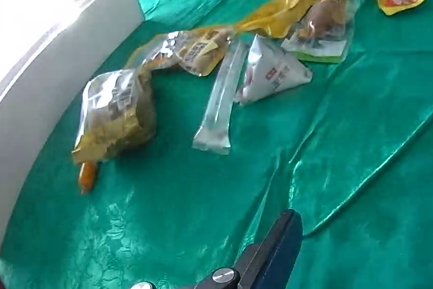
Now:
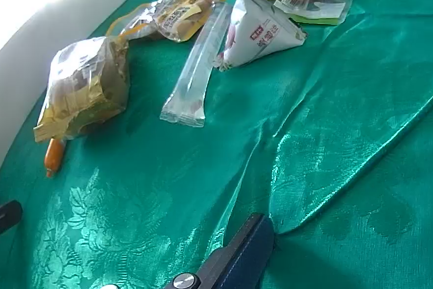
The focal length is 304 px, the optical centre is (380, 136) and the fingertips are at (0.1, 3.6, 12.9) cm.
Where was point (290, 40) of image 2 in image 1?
[300, 78]
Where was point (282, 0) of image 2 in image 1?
[290, 39]
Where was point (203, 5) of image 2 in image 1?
[220, 41]
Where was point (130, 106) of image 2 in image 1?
[159, 132]
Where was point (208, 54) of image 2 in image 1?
[229, 90]
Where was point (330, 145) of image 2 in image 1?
[335, 169]
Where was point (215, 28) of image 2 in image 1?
[233, 65]
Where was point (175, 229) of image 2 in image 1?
[210, 237]
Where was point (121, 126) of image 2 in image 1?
[153, 151]
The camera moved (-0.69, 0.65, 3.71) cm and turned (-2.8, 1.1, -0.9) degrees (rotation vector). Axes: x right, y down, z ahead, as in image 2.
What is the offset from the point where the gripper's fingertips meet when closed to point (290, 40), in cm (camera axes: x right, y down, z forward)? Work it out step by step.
Match in image 1: (300, 78)
Lens distortion: too large to triangulate
Depth: about 19.1 cm
Right of the camera: about -6.0 cm
Down from the camera: about -6.4 cm
Offset = (right, down, depth) - fingertips = (-6.0, -6.4, 19.1) - (0.1, 3.6, 12.9) = (-6.1, -10.0, 6.2) cm
Between the fingers? no
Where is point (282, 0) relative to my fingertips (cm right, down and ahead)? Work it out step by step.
Match in image 1: (290, 39)
Lens distortion: too large to triangulate
Depth: about 22.9 cm
Right of the camera: about -8.3 cm
Down from the camera: about -11.4 cm
Offset = (right, down, depth) - fingertips = (-8.3, -11.4, 22.9) - (0.1, 3.6, 12.9) = (-8.4, -15.0, 10.0) cm
Between the fingers? no
